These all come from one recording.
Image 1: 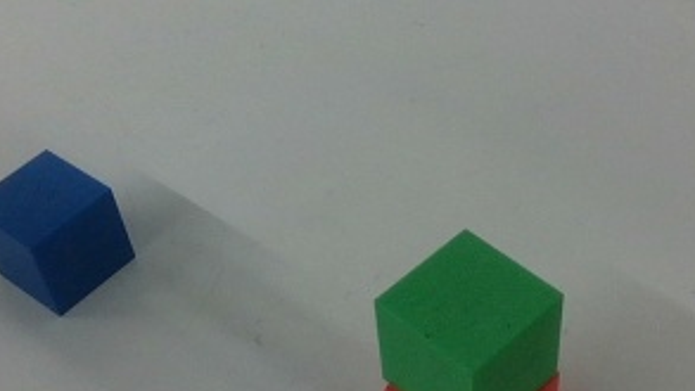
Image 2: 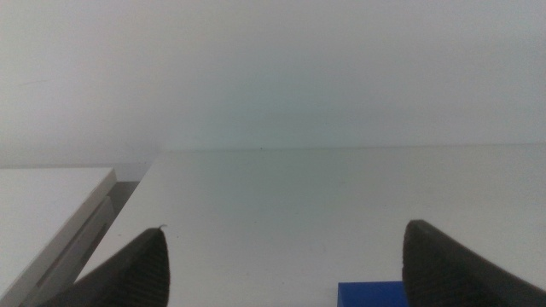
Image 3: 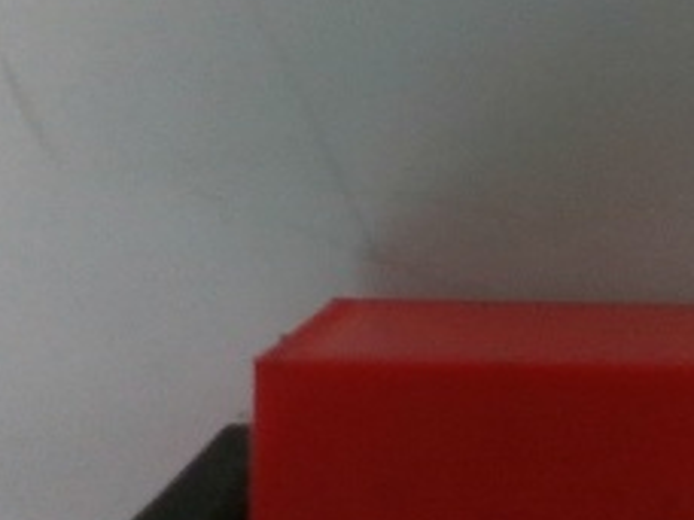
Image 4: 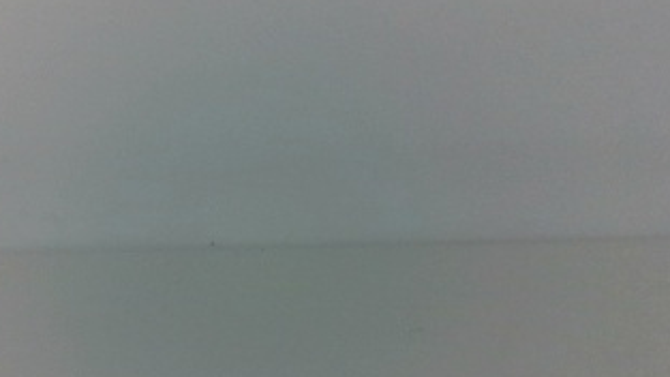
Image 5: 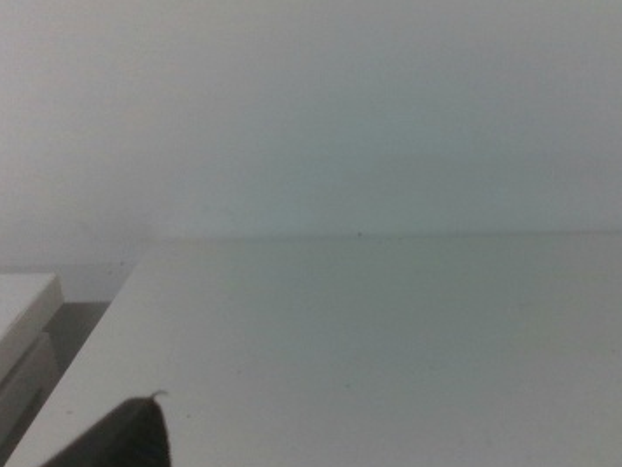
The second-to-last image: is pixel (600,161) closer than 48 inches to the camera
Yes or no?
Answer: Yes.
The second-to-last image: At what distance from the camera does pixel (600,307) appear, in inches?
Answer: Approximately 22.8 inches.
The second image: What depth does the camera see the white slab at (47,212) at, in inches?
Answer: Approximately 19.4 inches.
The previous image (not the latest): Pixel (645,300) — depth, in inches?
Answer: Approximately 23.1 inches.
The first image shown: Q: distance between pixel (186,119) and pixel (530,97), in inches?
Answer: Approximately 7.9 inches.
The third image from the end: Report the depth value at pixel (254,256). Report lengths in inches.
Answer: Approximately 5.9 inches.
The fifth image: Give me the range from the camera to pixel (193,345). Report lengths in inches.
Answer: Approximately 20.6 inches.
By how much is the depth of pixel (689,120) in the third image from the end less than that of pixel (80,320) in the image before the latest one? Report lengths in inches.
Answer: 16.1 inches.
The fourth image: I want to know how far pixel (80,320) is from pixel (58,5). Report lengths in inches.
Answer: Approximately 7.5 inches.
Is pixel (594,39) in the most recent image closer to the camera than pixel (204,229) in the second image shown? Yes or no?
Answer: No.
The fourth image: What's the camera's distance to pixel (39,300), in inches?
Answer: Approximately 22.7 inches.
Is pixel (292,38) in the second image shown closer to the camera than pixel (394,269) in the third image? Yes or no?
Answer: No.
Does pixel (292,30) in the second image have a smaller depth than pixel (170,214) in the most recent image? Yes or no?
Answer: Yes.
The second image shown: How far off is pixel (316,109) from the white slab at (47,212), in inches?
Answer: Approximately 16.0 inches.
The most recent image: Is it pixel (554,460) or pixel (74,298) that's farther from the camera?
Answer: Pixel (74,298).
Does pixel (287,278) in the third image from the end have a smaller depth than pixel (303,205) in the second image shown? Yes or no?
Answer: Yes.
